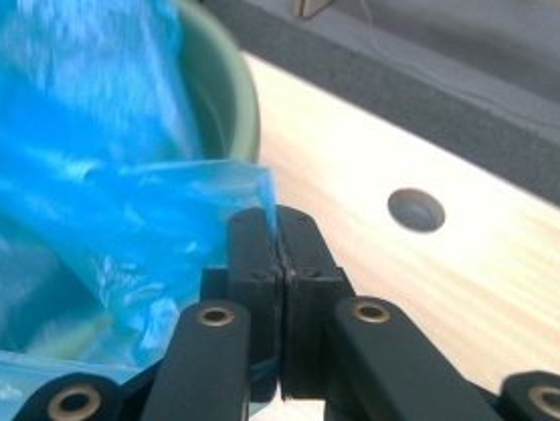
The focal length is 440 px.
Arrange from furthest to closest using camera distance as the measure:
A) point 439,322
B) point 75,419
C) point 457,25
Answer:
point 457,25
point 439,322
point 75,419

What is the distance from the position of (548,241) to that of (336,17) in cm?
161.4

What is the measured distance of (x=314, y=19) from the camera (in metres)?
1.77

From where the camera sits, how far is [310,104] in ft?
1.55

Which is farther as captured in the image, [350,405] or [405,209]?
[405,209]

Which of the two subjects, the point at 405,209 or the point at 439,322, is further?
the point at 405,209

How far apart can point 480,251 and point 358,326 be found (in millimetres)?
350

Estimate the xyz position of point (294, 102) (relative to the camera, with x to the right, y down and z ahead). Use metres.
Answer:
(0.014, -0.115, 0.472)

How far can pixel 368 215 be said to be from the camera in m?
0.39

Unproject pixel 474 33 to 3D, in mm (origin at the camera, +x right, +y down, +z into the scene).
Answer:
(756, -698, 1830)

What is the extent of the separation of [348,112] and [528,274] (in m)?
0.22

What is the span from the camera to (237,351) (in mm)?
61

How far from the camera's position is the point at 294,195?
396 mm

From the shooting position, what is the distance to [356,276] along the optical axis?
355 millimetres

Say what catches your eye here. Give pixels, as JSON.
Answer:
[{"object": "film", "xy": [1, 171]}]

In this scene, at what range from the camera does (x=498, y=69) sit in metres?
1.70

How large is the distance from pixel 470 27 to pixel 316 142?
1720 millimetres

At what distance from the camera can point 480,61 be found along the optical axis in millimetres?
1721
